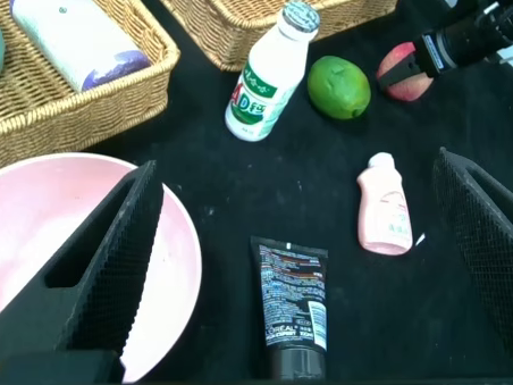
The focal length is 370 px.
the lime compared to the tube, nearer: the tube
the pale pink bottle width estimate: 4.6 centimeters
